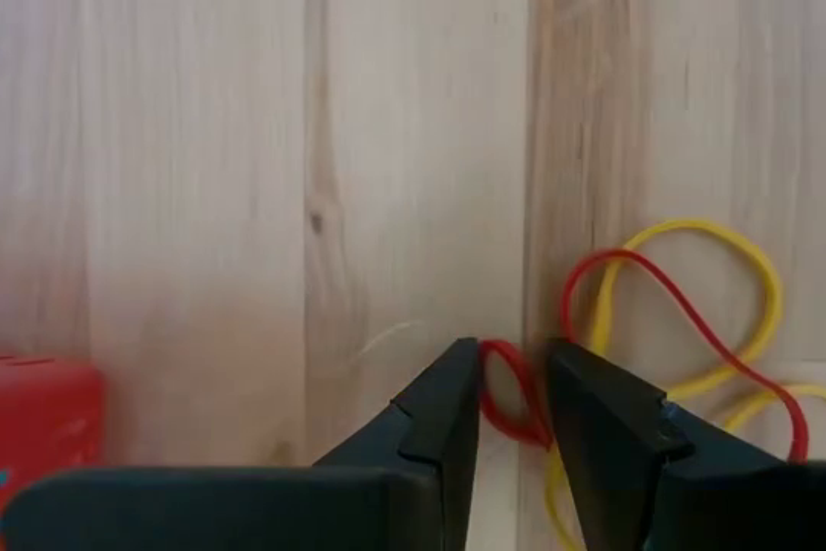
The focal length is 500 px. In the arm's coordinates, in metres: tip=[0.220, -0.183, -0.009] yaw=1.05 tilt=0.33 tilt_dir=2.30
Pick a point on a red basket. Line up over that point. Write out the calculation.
Red basket: pixel (35, 395)
Going straight down, the gripper lands at: (508, 366)
Error right in the picture ≈ -0.088 m
Error up in the picture ≈ -0.001 m
Picture right, in the arm's axes = (cos(yaw), sin(yaw)) = (cos(1.05), sin(1.05)) = (0.498, 0.867)
Picture up, in the arm's axes = (-sin(yaw), cos(yaw)) = (-0.867, 0.498)
Move = error right × picture right + error up × picture up = -0.088 × (0.498, 0.867) + (-0.001) × (-0.867, 0.498) = (-0.043, -0.077) m
New position = tip + move = (0.220, -0.183) + (-0.043, -0.077) = (0.177, -0.260) m
Distance to move = √((-0.043)² + (-0.077)²) = 0.088 m
Already lined up (within 0.02 m)? 0.088 ≥ 0.02, so no
